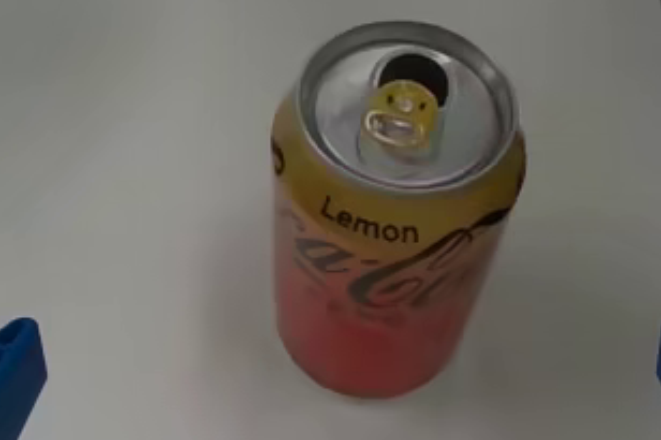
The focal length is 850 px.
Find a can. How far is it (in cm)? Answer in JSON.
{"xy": [393, 179], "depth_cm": 19.6}
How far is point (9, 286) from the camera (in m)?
0.30
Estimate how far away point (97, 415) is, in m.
0.28
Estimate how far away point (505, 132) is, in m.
0.20
